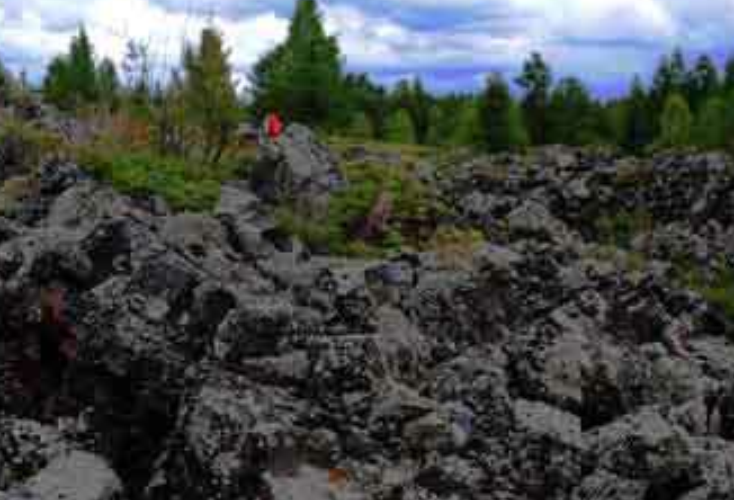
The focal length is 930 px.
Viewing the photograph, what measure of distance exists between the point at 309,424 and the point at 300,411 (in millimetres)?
120

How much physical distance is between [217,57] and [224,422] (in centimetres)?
945

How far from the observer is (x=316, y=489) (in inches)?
204

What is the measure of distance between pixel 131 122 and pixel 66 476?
908cm

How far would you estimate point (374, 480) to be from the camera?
542 centimetres

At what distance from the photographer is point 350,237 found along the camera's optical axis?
11295 millimetres

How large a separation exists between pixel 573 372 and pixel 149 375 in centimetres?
315

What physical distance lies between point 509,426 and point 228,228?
3.88m

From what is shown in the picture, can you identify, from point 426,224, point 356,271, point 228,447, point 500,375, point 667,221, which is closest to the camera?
point 228,447

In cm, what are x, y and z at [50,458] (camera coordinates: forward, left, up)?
(566, 200, -132)

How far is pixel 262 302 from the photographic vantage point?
687 cm

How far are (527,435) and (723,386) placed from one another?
265 cm

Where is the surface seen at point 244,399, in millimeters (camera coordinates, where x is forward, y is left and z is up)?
(5580, 747, -913)

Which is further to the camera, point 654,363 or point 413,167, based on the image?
point 413,167

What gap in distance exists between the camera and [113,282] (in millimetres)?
6648

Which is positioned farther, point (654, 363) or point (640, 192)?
point (640, 192)

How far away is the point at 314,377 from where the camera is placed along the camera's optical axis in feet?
20.4

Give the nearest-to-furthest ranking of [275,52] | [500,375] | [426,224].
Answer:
[500,375] → [426,224] → [275,52]

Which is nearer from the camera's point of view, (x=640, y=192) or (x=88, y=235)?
(x=88, y=235)

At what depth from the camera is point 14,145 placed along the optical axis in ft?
32.4

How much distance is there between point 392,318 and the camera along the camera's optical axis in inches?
289

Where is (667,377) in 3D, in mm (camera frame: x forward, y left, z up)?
(7740, -2373, -1022)

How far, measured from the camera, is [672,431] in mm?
6196
